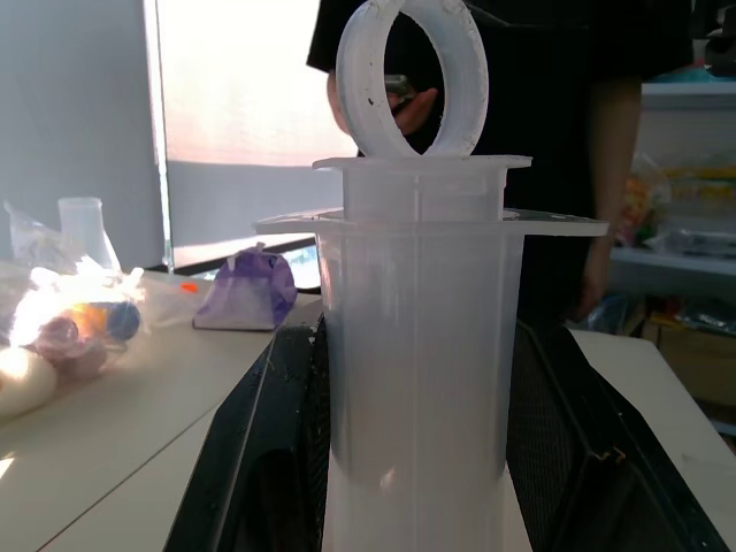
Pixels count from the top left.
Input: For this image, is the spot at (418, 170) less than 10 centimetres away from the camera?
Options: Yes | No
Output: Yes
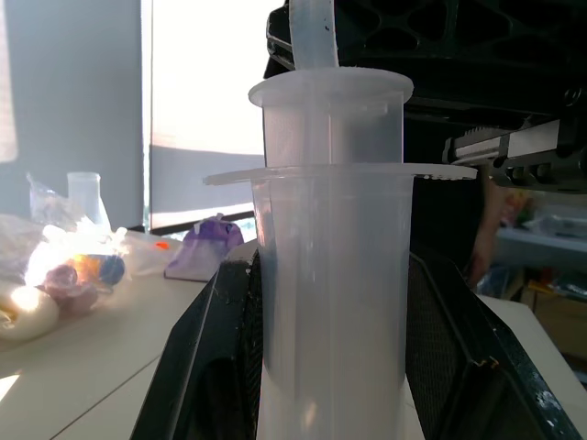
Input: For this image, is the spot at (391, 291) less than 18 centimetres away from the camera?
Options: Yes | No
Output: Yes
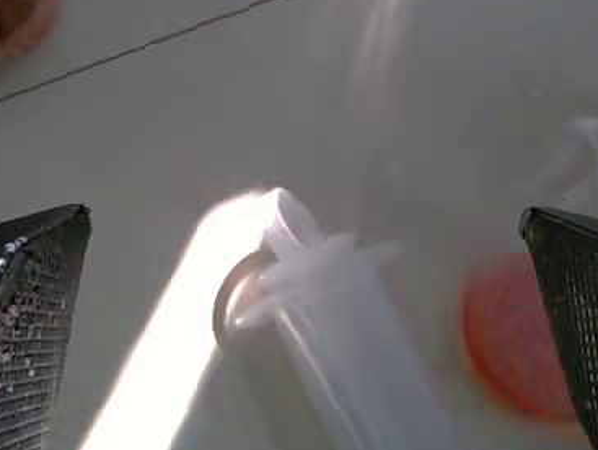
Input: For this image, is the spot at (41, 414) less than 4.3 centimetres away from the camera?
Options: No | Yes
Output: No
